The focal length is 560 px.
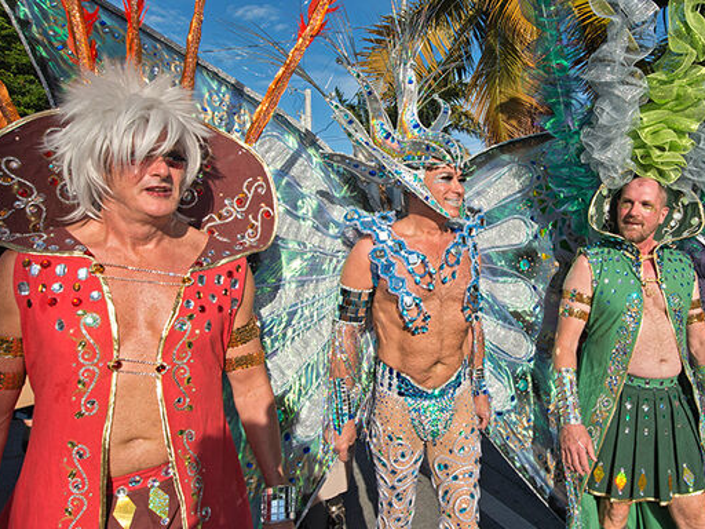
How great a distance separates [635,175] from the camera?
249 cm

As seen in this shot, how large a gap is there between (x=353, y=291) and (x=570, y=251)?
4.02 ft

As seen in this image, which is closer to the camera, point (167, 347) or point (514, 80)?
point (167, 347)

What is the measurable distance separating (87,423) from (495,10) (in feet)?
29.0

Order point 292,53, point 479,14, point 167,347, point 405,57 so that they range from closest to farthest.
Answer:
point 167,347 → point 292,53 → point 405,57 → point 479,14

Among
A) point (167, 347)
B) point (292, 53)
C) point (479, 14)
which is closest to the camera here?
point (167, 347)

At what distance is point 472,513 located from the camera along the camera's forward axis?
2467 mm

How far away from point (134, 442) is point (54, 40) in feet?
4.29

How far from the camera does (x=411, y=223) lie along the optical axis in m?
2.62

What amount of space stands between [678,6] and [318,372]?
233cm

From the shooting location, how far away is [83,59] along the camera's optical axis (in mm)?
1878

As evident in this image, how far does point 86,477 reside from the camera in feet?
5.07

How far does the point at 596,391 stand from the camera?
2523 mm

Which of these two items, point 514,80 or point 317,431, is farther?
point 514,80

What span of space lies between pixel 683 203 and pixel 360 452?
13.2ft

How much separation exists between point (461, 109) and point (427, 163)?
6363 mm

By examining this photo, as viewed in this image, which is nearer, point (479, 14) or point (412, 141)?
point (412, 141)

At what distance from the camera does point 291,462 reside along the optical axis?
265 cm

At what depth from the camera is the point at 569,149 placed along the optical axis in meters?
2.60

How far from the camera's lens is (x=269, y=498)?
1794 mm

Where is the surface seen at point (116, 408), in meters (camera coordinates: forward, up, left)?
(1.61, -0.40, 0.65)

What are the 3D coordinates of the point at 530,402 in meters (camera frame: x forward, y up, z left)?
(2.92, -0.74, -0.95)

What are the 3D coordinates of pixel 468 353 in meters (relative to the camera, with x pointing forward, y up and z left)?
(2.67, -0.43, -0.56)
